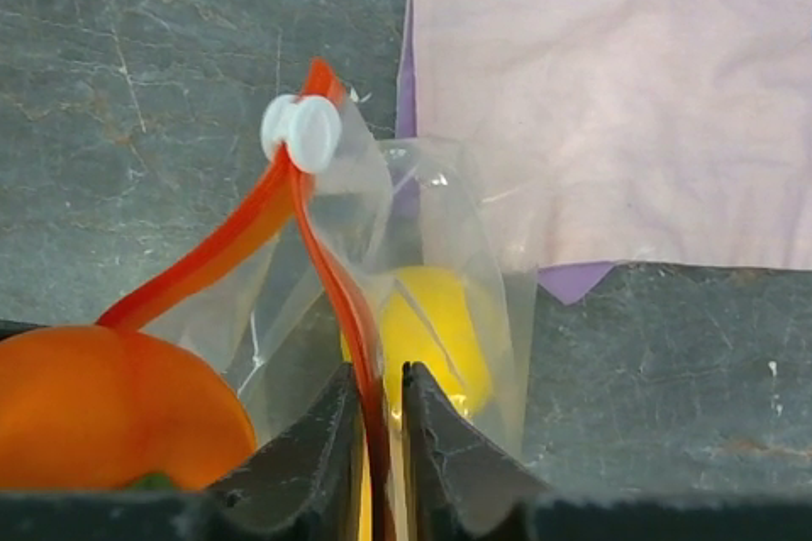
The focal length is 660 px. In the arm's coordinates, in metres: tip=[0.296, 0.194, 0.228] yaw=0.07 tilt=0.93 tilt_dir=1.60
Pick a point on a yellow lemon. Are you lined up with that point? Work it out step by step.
Yellow lemon: at (426, 323)
Spot straight below the gripper: (365, 342)
Gap right in the picture ≈ 0.029 m
Gap up in the picture ≈ 0.010 m
Picture right, in the arm's axes = (cos(yaw), sin(yaw)) = (cos(0.07), sin(0.07)) = (0.998, 0.070)
Picture up, in the arm's axes = (-sin(yaw), cos(yaw)) = (-0.070, 0.998)
Move = gap right · picture right + gap up · picture up = 0.029 · (0.998, 0.070) + 0.010 · (-0.070, 0.998) = (0.028, 0.012) m
Goal = tip + move = (0.296, 0.194) + (0.028, 0.012) = (0.324, 0.206) m
Distance to move = √(0.028² + 0.012²) = 0.030 m
Lined up (within 0.02 m)? 0.030 ≥ 0.02, so no
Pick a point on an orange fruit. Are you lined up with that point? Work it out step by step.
Orange fruit: at (78, 404)
Spot straight below the gripper: (365, 342)
Gap right in the picture ≈ -0.063 m
Gap up in the picture ≈ -0.007 m
Picture right, in the arm's axes = (cos(yaw), sin(yaw)) = (cos(0.07), sin(0.07)) = (0.998, 0.070)
Picture up, in the arm's axes = (-sin(yaw), cos(yaw)) = (-0.070, 0.998)
Move = gap right · picture right + gap up · picture up = -0.063 · (0.998, 0.070) + (-0.007) · (-0.070, 0.998) = (-0.062, -0.011) m
Goal = tip + move = (0.296, 0.194) + (-0.062, -0.011) = (0.234, 0.183) m
Distance to move = √((-0.062)² + (-0.011)²) = 0.063 m
Lined up (within 0.02 m)? 0.063 ≥ 0.02, so no
